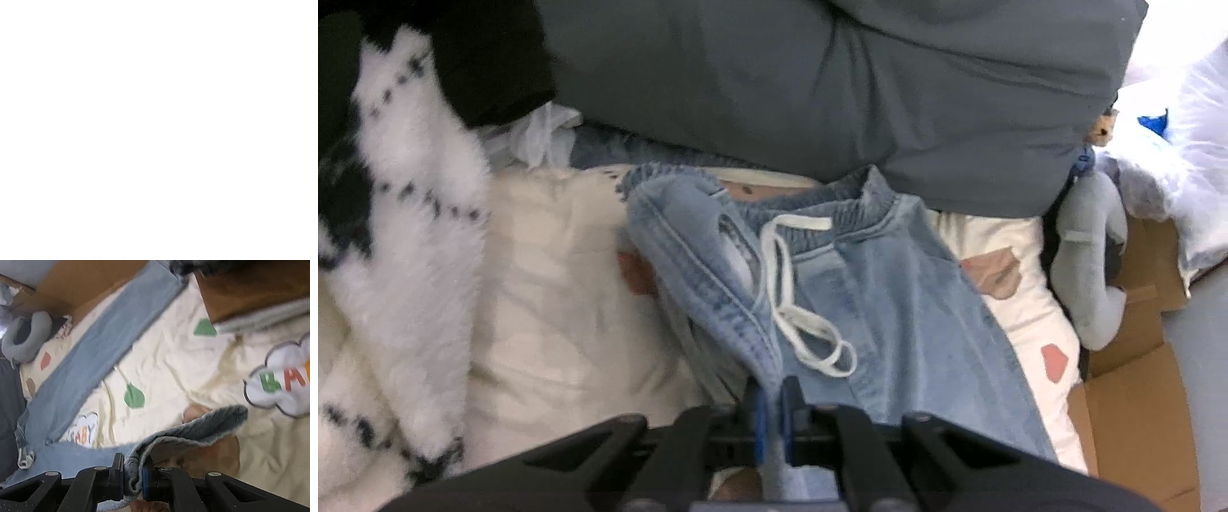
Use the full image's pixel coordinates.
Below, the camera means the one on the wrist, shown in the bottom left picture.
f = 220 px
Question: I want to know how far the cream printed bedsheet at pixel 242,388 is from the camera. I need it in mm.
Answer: 302 millimetres.

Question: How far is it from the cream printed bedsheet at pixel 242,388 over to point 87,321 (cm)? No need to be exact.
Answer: 61 centimetres.

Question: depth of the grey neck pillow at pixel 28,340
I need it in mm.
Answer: 849 millimetres.

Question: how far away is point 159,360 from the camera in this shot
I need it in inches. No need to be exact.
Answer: 18 inches.

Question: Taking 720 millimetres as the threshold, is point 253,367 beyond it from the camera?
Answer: No.

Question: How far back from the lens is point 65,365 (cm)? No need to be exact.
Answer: 75 centimetres.

